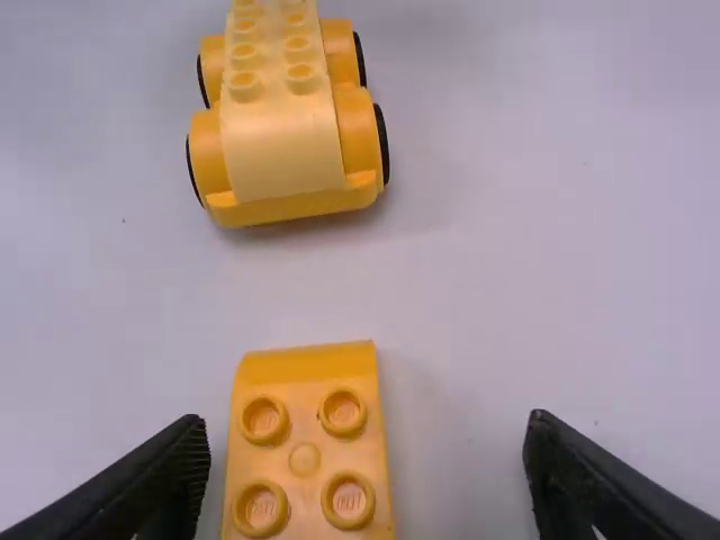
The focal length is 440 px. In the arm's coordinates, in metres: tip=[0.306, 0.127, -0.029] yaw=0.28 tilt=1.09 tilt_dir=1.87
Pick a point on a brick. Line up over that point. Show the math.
Brick: at (305, 450)
Spot straight below the gripper: (364, 437)
Error right in the image ≈ -0.011 m
Error up in the image ≈ -0.005 m
Image right, in the arm's axes = (cos(yaw), sin(yaw)) = (cos(0.28), sin(0.28)) = (0.961, 0.276)
Image up, in the arm's axes = (-sin(yaw), cos(yaw)) = (-0.276, 0.961)
Move = error right × image right + error up × image up = -0.011 × (0.961, 0.276) + (-0.005) × (-0.276, 0.961) = (-0.009, -0.008) m
Target = tip + move = (0.306, 0.127) + (-0.009, -0.008) = (0.297, 0.119) m
Length of the move = √((-0.009)² + (-0.008)²) = 0.012 m
Lined up before the move (within 0.02 m)? 0.012 < 0.02, so yes
